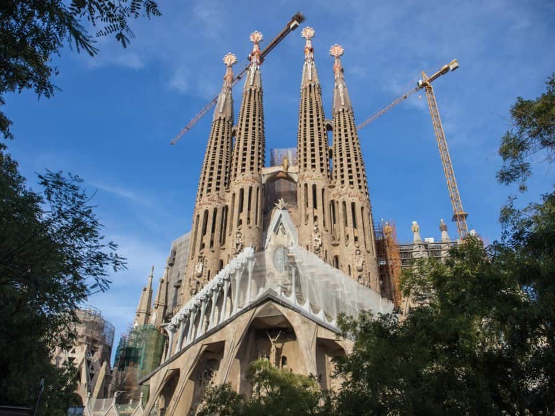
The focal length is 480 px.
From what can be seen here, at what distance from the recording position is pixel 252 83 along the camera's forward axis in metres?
46.1

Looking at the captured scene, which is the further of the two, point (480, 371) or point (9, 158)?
point (9, 158)

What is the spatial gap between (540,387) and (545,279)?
1799 mm

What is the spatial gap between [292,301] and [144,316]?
26842 millimetres

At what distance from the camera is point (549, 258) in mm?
7606

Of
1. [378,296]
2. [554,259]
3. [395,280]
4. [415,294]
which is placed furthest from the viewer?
[395,280]

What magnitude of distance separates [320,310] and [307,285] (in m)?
1.86

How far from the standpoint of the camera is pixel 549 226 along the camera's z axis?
308 inches

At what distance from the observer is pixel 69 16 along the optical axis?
21.4 feet

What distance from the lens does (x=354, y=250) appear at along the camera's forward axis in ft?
111

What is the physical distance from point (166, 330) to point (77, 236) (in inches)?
942

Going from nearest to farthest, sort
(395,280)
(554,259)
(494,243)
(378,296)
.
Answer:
1. (554,259)
2. (494,243)
3. (378,296)
4. (395,280)

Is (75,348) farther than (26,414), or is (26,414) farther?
(75,348)

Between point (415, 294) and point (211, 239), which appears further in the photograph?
point (211, 239)

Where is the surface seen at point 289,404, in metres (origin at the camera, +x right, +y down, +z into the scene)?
(0.31, 5.26, 12.86)

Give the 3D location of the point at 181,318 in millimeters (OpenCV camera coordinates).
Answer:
(-6240, 7194, 31311)

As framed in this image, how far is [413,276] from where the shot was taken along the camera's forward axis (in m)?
11.7

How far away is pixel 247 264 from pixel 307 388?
14.7 metres

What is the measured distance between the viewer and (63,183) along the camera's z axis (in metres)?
10.8

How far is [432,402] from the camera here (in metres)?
8.57

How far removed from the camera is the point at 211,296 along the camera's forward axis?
1192 inches

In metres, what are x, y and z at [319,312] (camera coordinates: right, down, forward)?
(2.33, 5.77, 26.52)

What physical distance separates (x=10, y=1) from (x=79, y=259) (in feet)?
18.6
